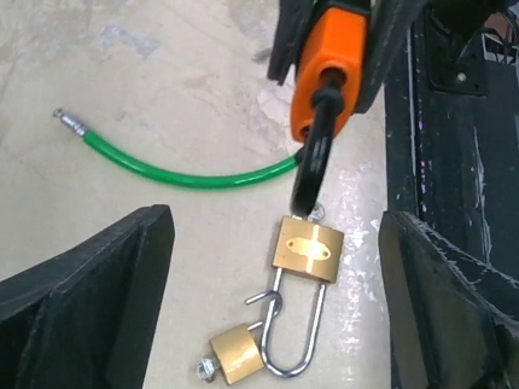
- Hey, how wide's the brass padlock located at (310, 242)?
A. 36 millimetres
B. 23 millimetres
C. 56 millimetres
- C
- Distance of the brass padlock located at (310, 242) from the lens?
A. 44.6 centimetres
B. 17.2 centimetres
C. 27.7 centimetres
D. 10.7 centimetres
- A
